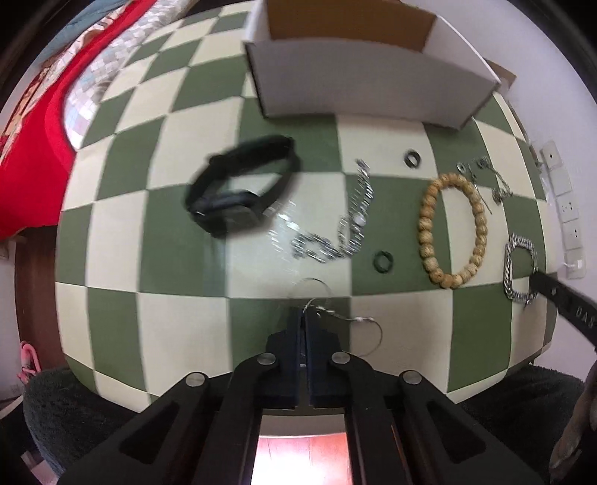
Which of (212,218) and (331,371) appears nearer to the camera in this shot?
(331,371)

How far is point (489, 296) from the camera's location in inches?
5.13

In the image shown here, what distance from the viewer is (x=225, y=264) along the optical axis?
0.138m

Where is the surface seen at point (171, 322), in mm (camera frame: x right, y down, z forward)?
(-87, 47, 133)

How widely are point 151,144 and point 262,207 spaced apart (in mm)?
132

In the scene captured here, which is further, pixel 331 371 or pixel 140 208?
pixel 140 208

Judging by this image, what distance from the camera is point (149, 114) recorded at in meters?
0.159

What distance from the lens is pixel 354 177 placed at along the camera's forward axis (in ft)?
0.471

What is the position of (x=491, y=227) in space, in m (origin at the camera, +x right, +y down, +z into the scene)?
(0.157, -0.021, 0.137)

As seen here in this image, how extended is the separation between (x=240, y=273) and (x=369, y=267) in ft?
0.259

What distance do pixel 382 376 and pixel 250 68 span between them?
171 mm

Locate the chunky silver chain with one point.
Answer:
[520, 272]

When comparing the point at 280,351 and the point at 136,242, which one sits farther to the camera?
the point at 136,242

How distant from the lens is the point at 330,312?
0.436 ft

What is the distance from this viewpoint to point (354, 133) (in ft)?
0.487

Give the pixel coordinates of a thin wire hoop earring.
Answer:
[335, 314]

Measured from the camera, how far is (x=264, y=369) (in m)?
0.072

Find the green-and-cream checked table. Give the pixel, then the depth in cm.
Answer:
[178,299], 13.5 cm

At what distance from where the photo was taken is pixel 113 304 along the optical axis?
135mm

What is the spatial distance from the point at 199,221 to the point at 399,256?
0.399 feet
